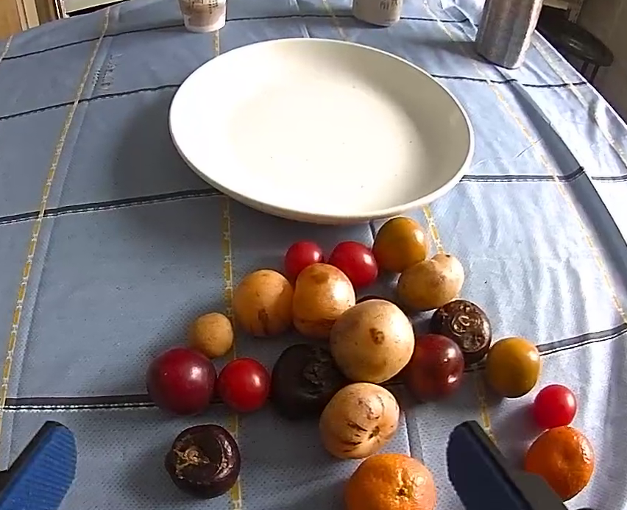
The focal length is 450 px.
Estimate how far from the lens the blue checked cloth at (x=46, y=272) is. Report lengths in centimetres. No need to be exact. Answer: 29
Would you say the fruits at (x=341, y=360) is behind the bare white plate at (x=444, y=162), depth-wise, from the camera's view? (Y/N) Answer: N
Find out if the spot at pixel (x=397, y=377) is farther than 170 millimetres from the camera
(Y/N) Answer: Y
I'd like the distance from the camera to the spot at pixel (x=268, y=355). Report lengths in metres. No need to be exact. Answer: 0.27
